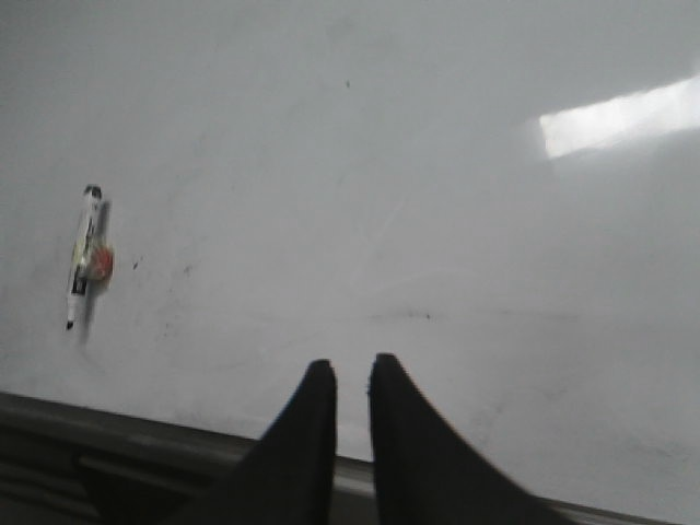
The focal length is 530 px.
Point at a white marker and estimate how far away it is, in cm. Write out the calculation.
Position in the image: (93, 194)
Opposite edges: (70, 329), (93, 185)
Span in pixels = √((93 − 70)² + (329 − 185)²) = 146 px
True span ≈ 13.9 cm
Distance from the camera = focal length × true span / span in pixels = 530 × 13.9 / 146 = 50.5 cm
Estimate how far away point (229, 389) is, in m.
0.390
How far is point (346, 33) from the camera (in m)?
0.423
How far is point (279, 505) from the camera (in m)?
0.064
